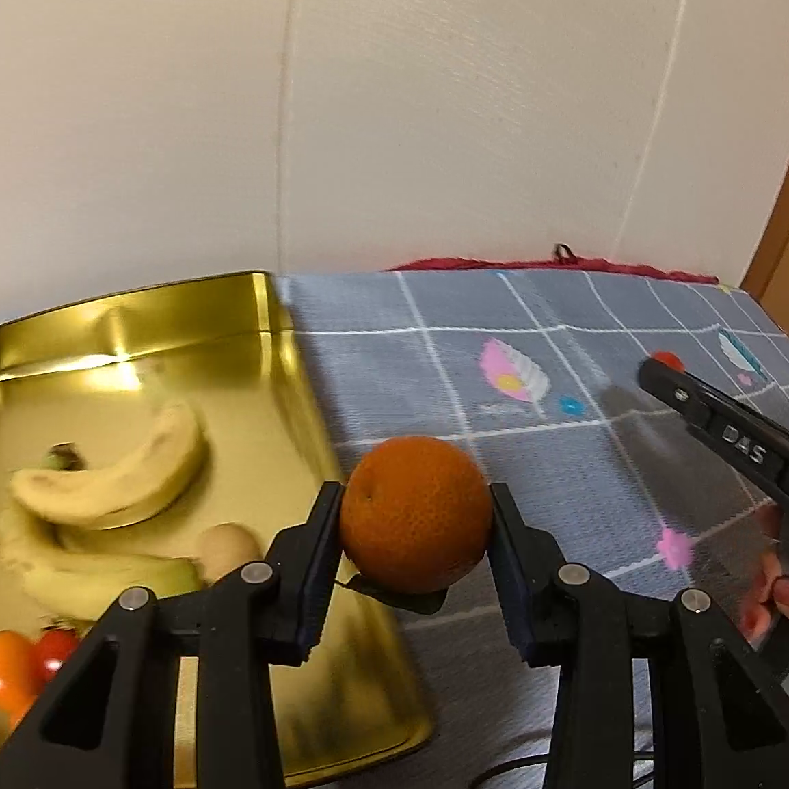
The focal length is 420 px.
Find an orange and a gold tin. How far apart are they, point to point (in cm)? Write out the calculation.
Orange: at (416, 513), depth ≈ 9.3 cm
Gold tin: at (305, 383), depth ≈ 19.2 cm
Offset across the image ≈ 5.8 cm
Depth offset = 19.2 - 9.3 = 9.9 cm
Straight-line distance = √(offset across the image² + depth offset²) = √(5.8² + 9.9²) = 11.5 cm
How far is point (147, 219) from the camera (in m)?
0.314
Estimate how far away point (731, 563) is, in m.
0.195
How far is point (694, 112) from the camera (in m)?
0.354
